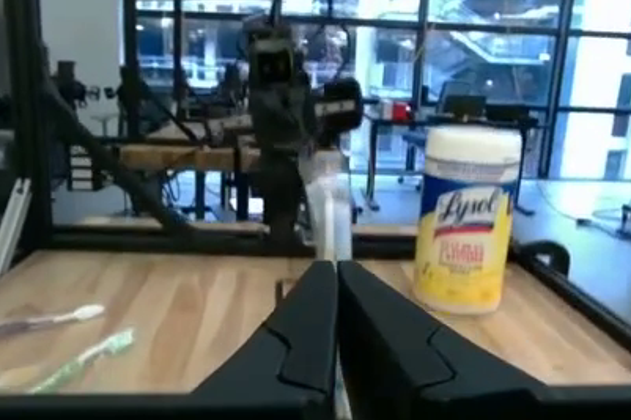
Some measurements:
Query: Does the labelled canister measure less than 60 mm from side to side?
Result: nope
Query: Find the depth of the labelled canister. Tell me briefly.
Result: 556 mm, roughly.
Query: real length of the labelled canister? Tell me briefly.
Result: around 215 mm
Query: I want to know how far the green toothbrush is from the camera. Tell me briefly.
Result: About 492 mm.
